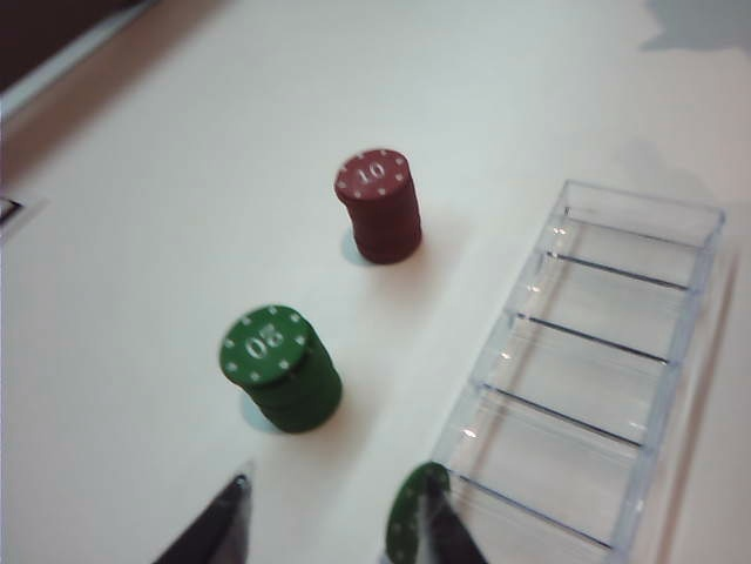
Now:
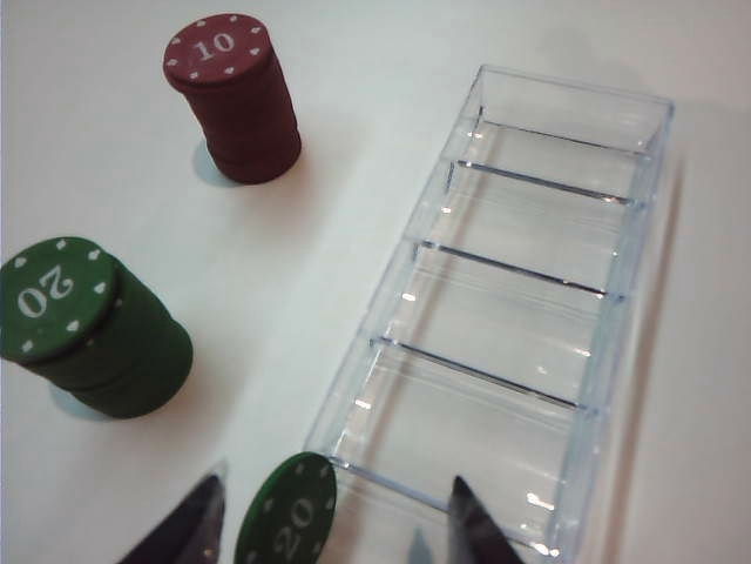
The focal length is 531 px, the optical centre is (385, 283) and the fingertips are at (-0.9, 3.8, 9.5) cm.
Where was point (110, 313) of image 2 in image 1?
[305, 357]
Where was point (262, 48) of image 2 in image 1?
[403, 175]
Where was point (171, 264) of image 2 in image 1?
[326, 323]
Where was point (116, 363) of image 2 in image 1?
[302, 391]
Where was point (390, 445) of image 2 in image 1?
[490, 466]
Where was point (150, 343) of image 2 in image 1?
[322, 379]
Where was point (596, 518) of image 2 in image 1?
[651, 532]
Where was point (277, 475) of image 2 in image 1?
[416, 473]
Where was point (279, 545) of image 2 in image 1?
[413, 525]
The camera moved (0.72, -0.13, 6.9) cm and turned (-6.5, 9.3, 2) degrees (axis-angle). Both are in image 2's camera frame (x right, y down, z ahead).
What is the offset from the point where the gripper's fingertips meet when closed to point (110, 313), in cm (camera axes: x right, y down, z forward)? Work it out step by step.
In image 1: (305, 357)
Lens distortion: small
Corrected for the turn = (305, 357) rotated by (6.5, -9.3, -2) degrees = (217, 302)
Parallax in x = 217 - 110 = 107 px
Pixels from centre = 217 - 385 = -168 px
Depth = (focal length × move right - pixels from centre × move ahead) / parallax = (531 × 0.72 - (-168) × 6.9) / 107 = (382.32 - (-1159.2)) / 107 = 1541.52 / 107 = 14.4 cm
Right of the camera = (x - centre x) × depth / focal length = (110 - 385) × 14.4 / 531 = -7.5 cm
Down from the camera = (y - centre y) × depth / focal length = (313 - 283) × 14.4 / 531 = 0.8 cm
Offset = (right, down, depth) - fingertips = (-7.5, 0.8, 14.4) - (-0.9, 3.8, 9.5) = (-6.6, -3.0, 4.9) cm
Would closing now pinch that exact spot? no
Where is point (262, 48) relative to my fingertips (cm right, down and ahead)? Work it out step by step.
In image 1: (403, 175)
Lens distortion: small
Corrected for the turn = (403, 175) rotated by (6.5, -9.3, -2) degrees = (311, 110)
Parallax in y = 110 - 48 = 62 px
Pixels from centre = 110 - 283 = -173 px
Depth = (focal length × move down - pixels from centre × move ahead) / parallax = (531 × (-0.13) - (-173) × 6.9) / 62 = (-69.03 - (-1193.7)) / 62 = 1124.67 / 62 = 18.1 cm
Right of the camera = (x - centre x) × depth / focal length = (262 - 385) × 18.1 / 531 = -4.2 cm
Down from the camera = (y - centre y) × depth / focal length = (48 - 283) × 18.1 / 531 = -8.0 cm
Offset = (right, down, depth) - fingertips = (-4.2, -8.0, 18.1) - (-0.9, 3.8, 9.5) = (-3.3, -11.8, 8.6) cm
Would closing now pinch that exact spot? no
